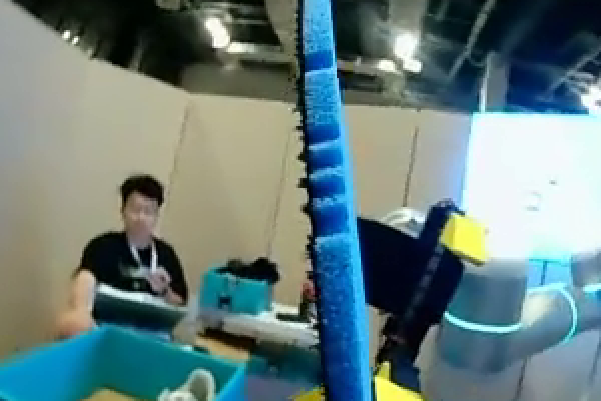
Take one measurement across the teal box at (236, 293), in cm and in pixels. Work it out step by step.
Real span ≈ 33.7 cm
Edges: (200, 287), (272, 299)
Apparent span = √((272 - 200)² + (299 - 287)²) = 73 px
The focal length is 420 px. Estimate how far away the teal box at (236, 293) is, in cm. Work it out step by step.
Depth = focal length × real span / apparent span = 420 × 33.7 / 73 = 193.9 cm
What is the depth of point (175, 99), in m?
2.635
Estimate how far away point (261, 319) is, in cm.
180.4
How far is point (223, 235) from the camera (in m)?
2.559
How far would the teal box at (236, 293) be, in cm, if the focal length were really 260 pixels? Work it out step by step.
Depth = focal length × real span / apparent span = 260 × 33.7 / 73 = 120.0 cm
